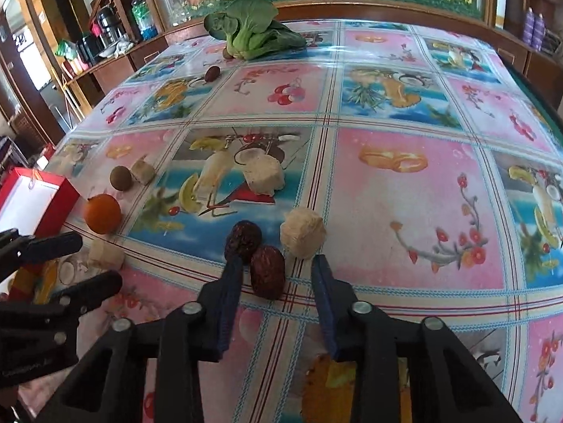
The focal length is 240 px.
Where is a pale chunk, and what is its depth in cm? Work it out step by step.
Location: (303, 232)
Opposite edges: (292, 257), (312, 210)
Apparent size = sqrt((312 - 292)**2 + (257 - 210)**2) = 51 px
Actual size ~ 2.7 cm
Depth = focal length * actual size / apparent size = 240 * 2.7 / 51 = 12.7 cm
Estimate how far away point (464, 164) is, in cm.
15.0
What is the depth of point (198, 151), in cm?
21.0
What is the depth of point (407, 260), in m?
0.120
